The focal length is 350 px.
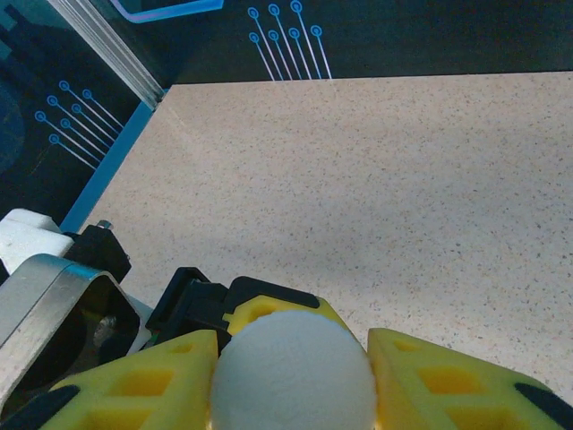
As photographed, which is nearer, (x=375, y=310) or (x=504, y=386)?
(x=504, y=386)

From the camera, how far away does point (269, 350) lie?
0.083 meters

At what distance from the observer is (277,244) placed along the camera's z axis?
0.456 metres

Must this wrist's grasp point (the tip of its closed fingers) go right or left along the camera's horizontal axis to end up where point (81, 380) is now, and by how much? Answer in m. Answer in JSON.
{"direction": "left", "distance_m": 0.040}

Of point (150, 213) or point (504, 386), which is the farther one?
point (150, 213)

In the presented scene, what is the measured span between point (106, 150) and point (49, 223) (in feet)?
2.268

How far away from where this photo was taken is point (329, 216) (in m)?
0.448

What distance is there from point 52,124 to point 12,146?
0.076 m

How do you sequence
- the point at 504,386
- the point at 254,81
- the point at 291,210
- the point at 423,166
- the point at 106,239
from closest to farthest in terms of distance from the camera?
the point at 504,386 → the point at 106,239 → the point at 423,166 → the point at 291,210 → the point at 254,81

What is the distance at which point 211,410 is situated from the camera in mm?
77

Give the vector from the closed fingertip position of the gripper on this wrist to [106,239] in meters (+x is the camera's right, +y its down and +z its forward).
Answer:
(-0.062, -0.028, 0.023)

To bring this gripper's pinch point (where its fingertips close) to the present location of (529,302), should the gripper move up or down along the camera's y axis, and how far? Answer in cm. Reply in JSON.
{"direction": "down", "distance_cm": 4.3}

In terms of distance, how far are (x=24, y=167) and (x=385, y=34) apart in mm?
624

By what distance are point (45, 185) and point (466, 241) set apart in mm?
691

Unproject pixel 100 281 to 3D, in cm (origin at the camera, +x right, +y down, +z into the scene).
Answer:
(-5.3, 1.8, 9.9)

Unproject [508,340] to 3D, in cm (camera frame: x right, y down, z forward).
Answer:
(20.0, 11.1, 31.4)

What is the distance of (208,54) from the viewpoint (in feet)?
2.069

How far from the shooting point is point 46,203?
64.1 centimetres

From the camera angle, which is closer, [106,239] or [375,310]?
[106,239]

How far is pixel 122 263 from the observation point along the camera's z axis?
0.417 ft

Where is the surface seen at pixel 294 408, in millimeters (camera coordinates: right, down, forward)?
(1, 41, 75)

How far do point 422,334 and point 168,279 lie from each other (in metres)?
0.337

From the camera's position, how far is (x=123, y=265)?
12.8 centimetres

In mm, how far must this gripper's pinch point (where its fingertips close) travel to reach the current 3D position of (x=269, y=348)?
12

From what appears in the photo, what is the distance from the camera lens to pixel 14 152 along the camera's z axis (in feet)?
1.923

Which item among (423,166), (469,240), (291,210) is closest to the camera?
(469,240)

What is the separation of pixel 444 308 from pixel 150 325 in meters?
0.292
